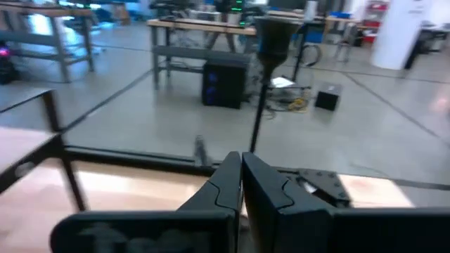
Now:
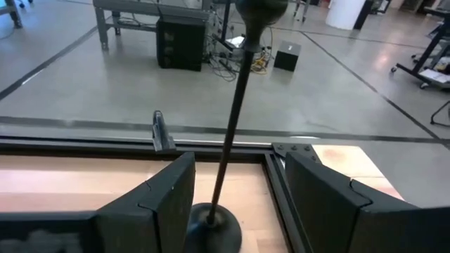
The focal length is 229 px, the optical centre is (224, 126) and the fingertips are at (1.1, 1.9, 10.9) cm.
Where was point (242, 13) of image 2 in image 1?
[260, 58]
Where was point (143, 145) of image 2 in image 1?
[186, 161]
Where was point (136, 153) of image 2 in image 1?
[180, 168]
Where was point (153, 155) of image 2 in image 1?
[193, 171]
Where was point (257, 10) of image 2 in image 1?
[269, 58]
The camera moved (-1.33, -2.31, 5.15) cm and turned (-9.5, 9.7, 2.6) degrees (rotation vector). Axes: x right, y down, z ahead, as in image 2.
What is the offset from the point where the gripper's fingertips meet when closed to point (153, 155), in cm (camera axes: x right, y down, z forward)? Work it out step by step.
Match in image 1: (193, 171)
Lens distortion: small
With the camera's turn undone = (193, 171) rotated by (9.5, -9.7, -2.6) degrees = (154, 136)
Parallax in y = 136 - 155 = -19 px
Pixels from centre = 136 - 126 = 10 px
Depth = (focal length * move down - pixels from centre * move ahead) / parallax = (229 * (-2.31) - 10 * 5.15) / (-19) = (-528.99 - 51.5) / (-19) = -580.49 / (-19) = 30.6 cm
Right of the camera = (x - centre x) * depth / focal length = (153 - 224) * 30.6 / 229 = -9.5 cm
Down from the camera = (y - centre y) * depth / focal length = (155 - 126) * 30.6 / 229 = 3.9 cm
From the fingertips = (right, down, depth) - fingertips = (-9.5, 3.9, 30.6) - (1.1, 1.9, 10.9) = (-10.6, 2.0, 19.7) cm
Is that point where the fingertips would close? no
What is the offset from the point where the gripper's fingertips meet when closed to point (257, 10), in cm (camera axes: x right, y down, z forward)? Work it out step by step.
Match in image 1: (269, 58)
Lens distortion: small
With the camera's turn undone = (269, 58) rotated by (9.5, -9.7, -2.6) degrees = (227, 15)
Parallax in x = 227 - 257 = -30 px
Pixels from centre = 227 - 224 = 3 px
Depth = (focal length * move right - pixels from centre * move ahead) / parallax = (229 * (-1.33) - 3 * 5.15) / (-30) = (-304.57 - 15.45) / (-30) = -320.02 / (-30) = 10.7 cm
Right of the camera = (x - centre x) * depth / focal length = (257 - 224) * 10.7 / 229 = 1.5 cm
Down from the camera = (y - centre y) * depth / focal length = (10 - 126) * 10.7 / 229 = -5.4 cm
From the fingertips = (right, down, depth) - fingertips = (1.5, -5.4, 10.7) - (1.1, 1.9, 10.9) = (0.4, -7.3, -0.2) cm
Is that point where the fingertips would close? no
